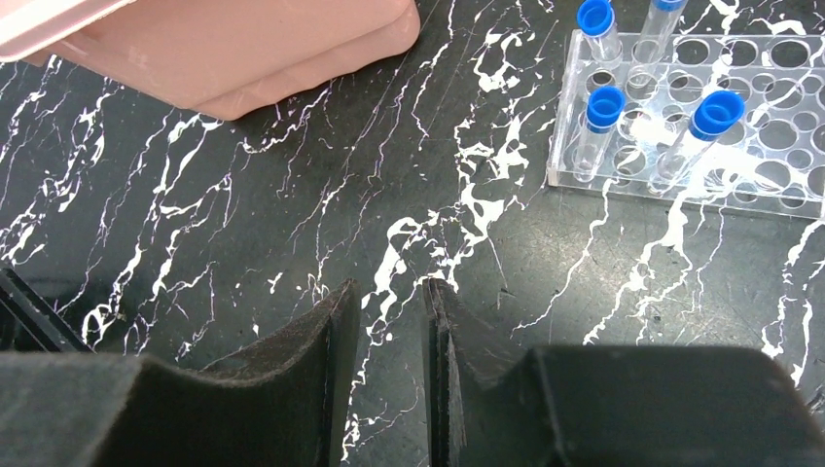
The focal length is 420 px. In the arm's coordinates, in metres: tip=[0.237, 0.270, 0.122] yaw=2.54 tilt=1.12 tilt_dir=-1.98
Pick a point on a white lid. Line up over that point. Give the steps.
White lid: pixel (38, 21)
Going straight down, the gripper lands at: (461, 300)
Error right in the picture ≈ -0.142 m
Error up in the picture ≈ 0.113 m
Picture right, in the arm's axes = (cos(yaw), sin(yaw)) = (cos(2.54), sin(2.54)) = (-0.824, 0.566)
Picture up, in the arm's axes = (-sin(yaw), cos(yaw)) = (-0.566, -0.824)
Move = error right · picture right + error up · picture up = -0.142 · (-0.824, 0.566) + 0.113 · (-0.566, -0.824) = (0.053, -0.173) m
Goal = tip + move = (0.237, 0.270) + (0.053, -0.173) = (0.290, 0.097) m
Distance to move = √(0.053² + (-0.173)²) = 0.181 m
Already lined up (within 0.02 m)? 0.181 ≥ 0.02, so no
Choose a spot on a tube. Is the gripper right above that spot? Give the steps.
Tube: pixel (605, 102)
Going straight down, the gripper lands at: (461, 300)
Error right in the picture ≈ 0.078 m
Error up in the picture ≈ 0.070 m
Picture right, in the arm's axes = (cos(yaw), sin(yaw)) = (cos(2.54), sin(2.54)) = (-0.824, 0.566)
Picture up, in the arm's axes = (-sin(yaw), cos(yaw)) = (-0.566, -0.824)
Move = error right · picture right + error up · picture up = 0.078 · (-0.824, 0.566) + 0.070 · (-0.566, -0.824) = (-0.104, -0.014) m
Goal = tip + move = (0.237, 0.270) + (-0.104, -0.014) = (0.133, 0.256) m
Distance to move = √((-0.104)² + (-0.014)²) = 0.105 m
Lined up (within 0.02 m)? 0.105 ≥ 0.02, so no
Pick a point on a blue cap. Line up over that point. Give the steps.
Blue cap: pixel (596, 19)
Going straight down, the gripper lands at: (461, 300)
Error right in the picture ≈ 0.078 m
Error up in the picture ≈ 0.105 m
Picture right, in the arm's axes = (cos(yaw), sin(yaw)) = (cos(2.54), sin(2.54)) = (-0.824, 0.566)
Picture up, in the arm's axes = (-sin(yaw), cos(yaw)) = (-0.566, -0.824)
Move = error right · picture right + error up · picture up = 0.078 · (-0.824, 0.566) + 0.105 · (-0.566, -0.824) = (-0.124, -0.042) m
Goal = tip + move = (0.237, 0.270) + (-0.124, -0.042) = (0.113, 0.228) m
Distance to move = √((-0.124)² + (-0.042)²) = 0.131 m
Already lined up (within 0.02 m)? 0.131 ≥ 0.02, so no
